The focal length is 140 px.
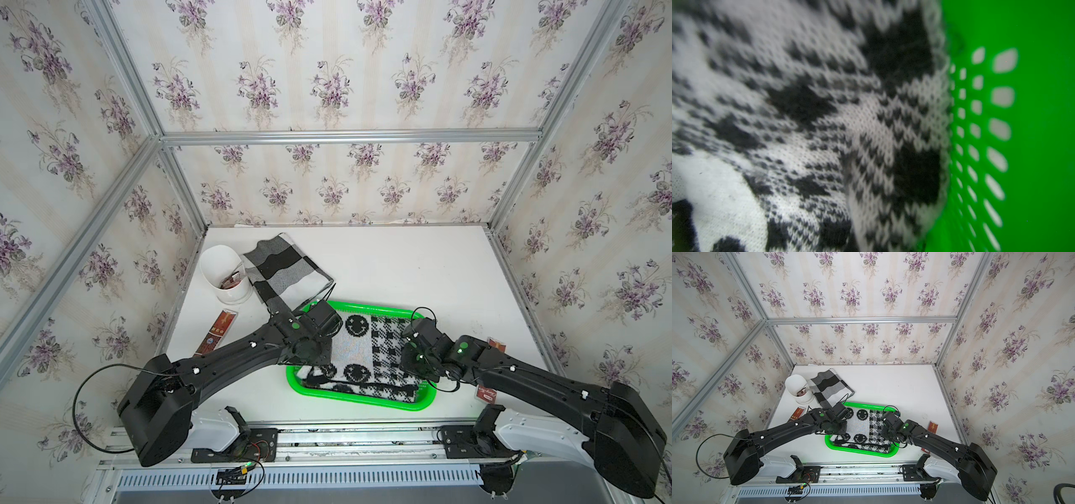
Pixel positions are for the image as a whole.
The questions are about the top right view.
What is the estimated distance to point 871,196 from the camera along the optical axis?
0.106 meters

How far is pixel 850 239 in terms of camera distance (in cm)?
6.7

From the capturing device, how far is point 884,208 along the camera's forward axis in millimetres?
101

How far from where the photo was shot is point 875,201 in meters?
0.102

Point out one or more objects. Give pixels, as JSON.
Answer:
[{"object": "checked knit", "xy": [802, 131]}]
